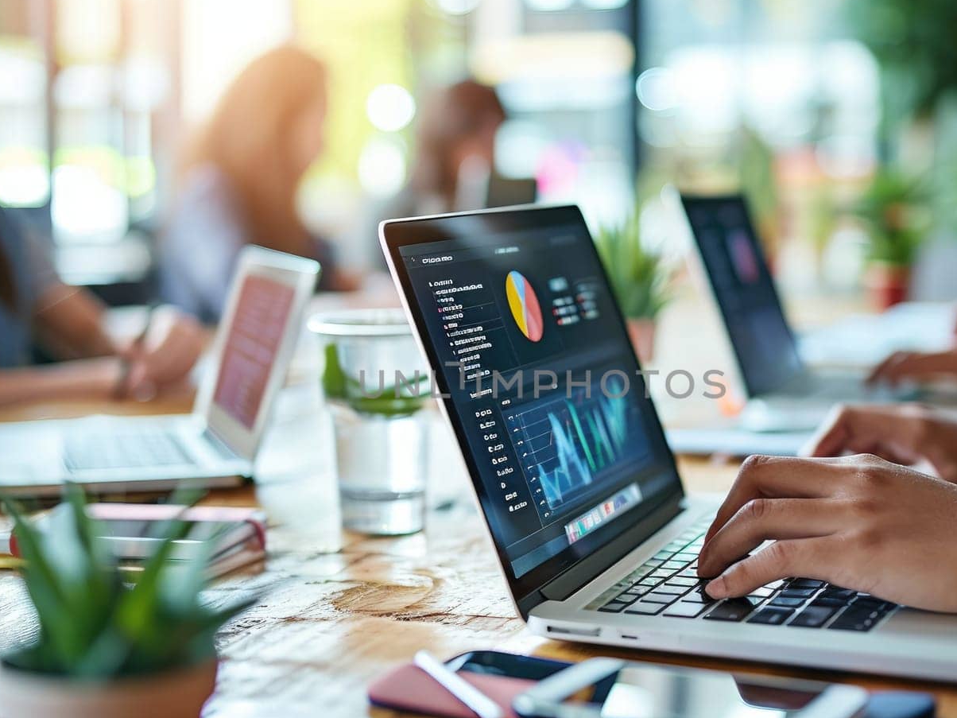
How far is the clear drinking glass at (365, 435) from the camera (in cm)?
113.3
